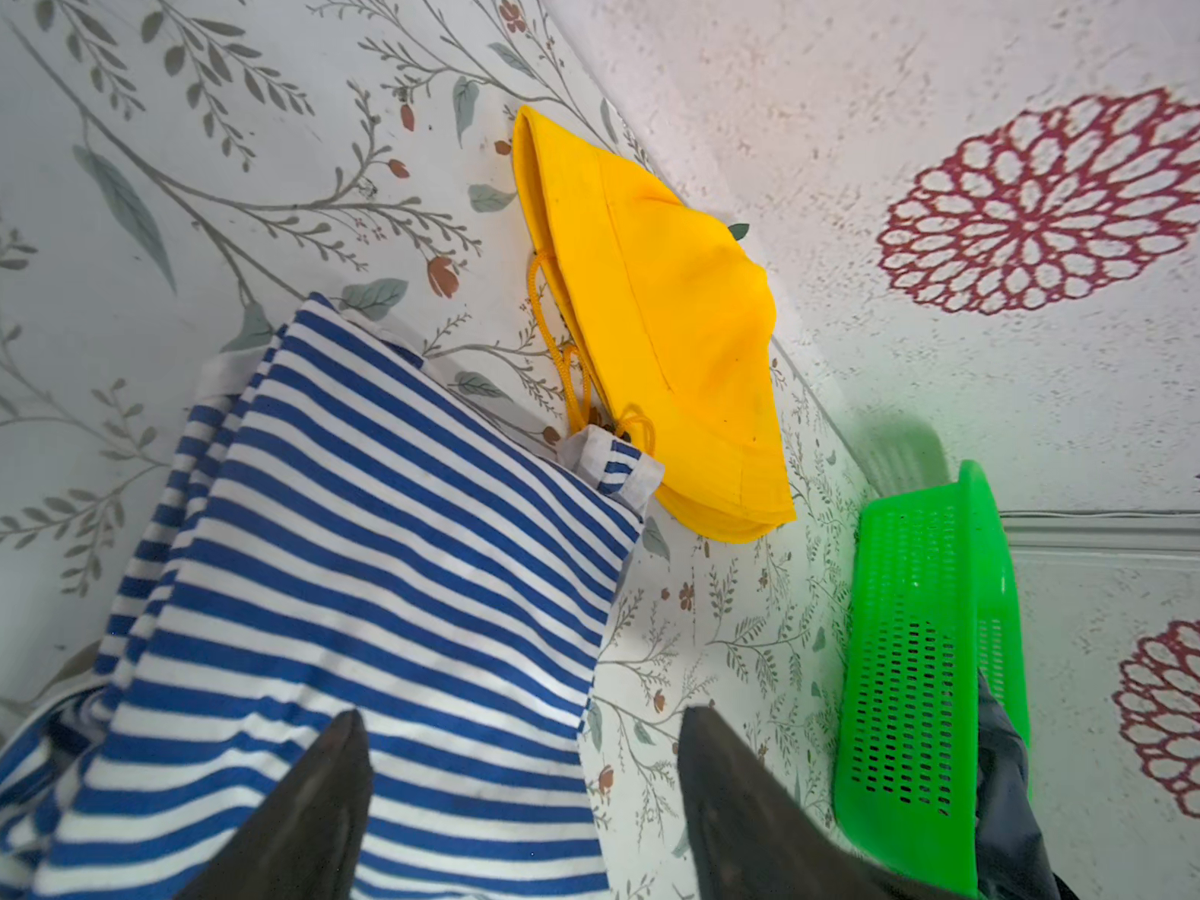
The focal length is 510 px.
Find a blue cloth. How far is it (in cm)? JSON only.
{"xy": [373, 561], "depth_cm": 15.5}
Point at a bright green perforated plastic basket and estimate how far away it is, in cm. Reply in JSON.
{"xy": [936, 606], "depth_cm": 43.6}
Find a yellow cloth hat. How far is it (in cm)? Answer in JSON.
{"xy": [662, 295], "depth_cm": 28.1}
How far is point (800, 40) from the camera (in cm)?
28.8
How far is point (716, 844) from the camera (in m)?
0.082
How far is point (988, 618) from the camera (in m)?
0.580
